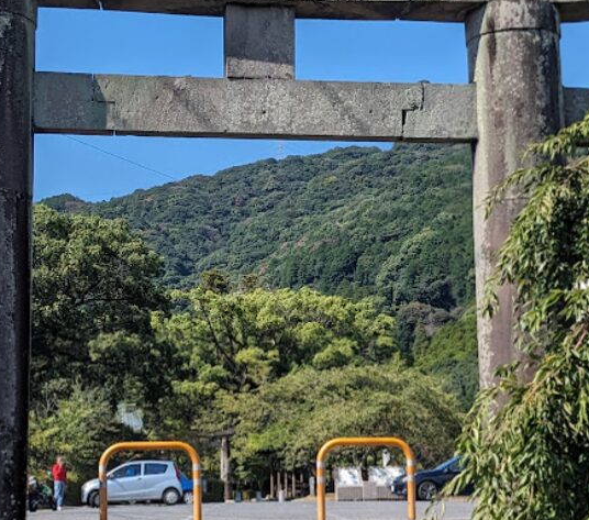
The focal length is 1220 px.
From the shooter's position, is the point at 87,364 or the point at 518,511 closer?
the point at 518,511

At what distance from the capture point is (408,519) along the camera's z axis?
1565cm

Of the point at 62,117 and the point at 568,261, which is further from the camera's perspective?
the point at 62,117

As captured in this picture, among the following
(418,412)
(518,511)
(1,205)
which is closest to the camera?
(518,511)

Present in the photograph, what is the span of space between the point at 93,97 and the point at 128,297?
1211 inches

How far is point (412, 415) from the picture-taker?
40.0 metres

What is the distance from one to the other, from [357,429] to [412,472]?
25.0 m

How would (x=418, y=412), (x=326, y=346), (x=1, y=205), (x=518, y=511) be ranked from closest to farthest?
(x=518, y=511) → (x=1, y=205) → (x=418, y=412) → (x=326, y=346)

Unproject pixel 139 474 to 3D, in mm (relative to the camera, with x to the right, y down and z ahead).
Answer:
(-4322, 5953, 33836)

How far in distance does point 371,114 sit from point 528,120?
1319 mm

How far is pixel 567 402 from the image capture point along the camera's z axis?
724 cm

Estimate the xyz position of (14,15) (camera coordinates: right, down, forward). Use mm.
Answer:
(-2282, -1991, 9833)

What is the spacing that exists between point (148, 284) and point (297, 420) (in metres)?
7.88

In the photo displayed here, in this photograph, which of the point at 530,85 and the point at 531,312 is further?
the point at 530,85

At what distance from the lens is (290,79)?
34.1 ft

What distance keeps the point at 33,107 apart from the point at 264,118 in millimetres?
1930

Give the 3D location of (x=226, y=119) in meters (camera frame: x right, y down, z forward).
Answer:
(-0.57, -1.19, 10.24)

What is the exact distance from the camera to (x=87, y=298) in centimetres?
4053

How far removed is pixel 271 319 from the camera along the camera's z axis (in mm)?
49901

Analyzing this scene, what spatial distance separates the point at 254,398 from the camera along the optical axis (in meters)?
46.0

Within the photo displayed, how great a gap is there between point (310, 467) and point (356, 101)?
119ft

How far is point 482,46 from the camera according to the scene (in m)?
10.7

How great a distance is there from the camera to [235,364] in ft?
165
